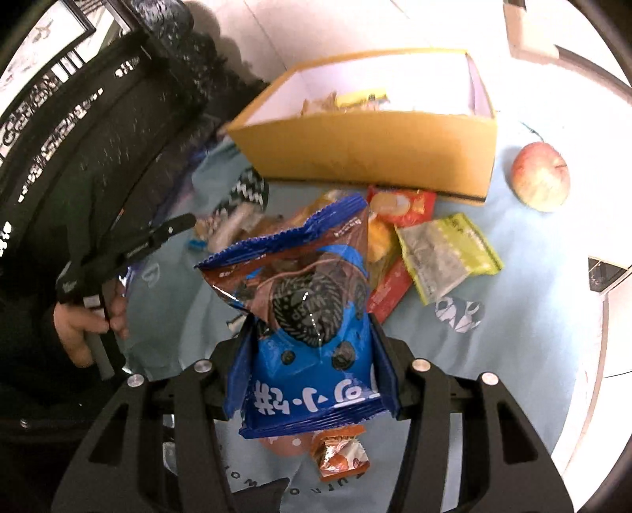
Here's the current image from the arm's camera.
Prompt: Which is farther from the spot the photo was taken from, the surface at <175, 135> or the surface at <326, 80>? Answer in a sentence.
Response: Seen from the camera, of the surface at <175, 135> and the surface at <326, 80> the further one is the surface at <175, 135>.

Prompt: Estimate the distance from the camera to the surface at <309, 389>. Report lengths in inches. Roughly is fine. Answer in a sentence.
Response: Along the camera's viewing axis, the surface at <309, 389> is 3 in out.

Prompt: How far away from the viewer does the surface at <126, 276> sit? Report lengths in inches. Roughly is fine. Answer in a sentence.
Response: Measured from the camera, the surface at <126, 276> is 16 in away.

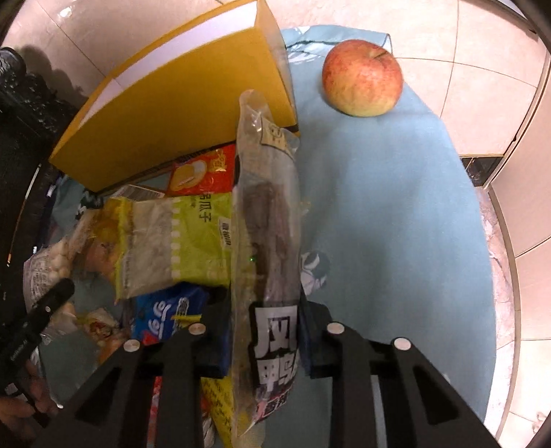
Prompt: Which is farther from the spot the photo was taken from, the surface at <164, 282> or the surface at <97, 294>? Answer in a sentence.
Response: Seen from the camera, of the surface at <164, 282> and the surface at <97, 294> the further one is the surface at <97, 294>.

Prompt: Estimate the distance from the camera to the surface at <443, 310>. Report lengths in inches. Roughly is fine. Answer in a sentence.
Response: Along the camera's viewing axis, the surface at <443, 310> is 4 in out.

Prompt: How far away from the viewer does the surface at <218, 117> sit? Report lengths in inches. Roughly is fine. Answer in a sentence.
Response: Measured from the camera, the surface at <218, 117> is 7 in away.

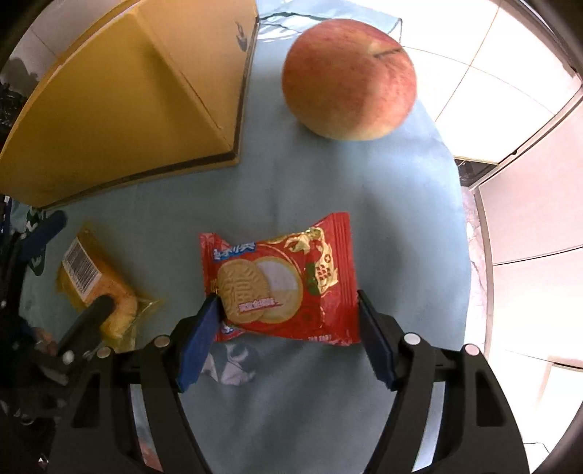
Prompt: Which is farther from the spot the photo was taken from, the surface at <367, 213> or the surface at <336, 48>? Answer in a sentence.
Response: Seen from the camera, of the surface at <367, 213> and the surface at <336, 48> the further one is the surface at <367, 213>.

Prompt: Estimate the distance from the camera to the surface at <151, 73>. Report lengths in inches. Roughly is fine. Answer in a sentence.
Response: Along the camera's viewing axis, the surface at <151, 73> is 2 in out.

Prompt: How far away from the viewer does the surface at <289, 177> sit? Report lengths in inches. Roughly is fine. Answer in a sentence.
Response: Measured from the camera, the surface at <289, 177> is 5 in away.

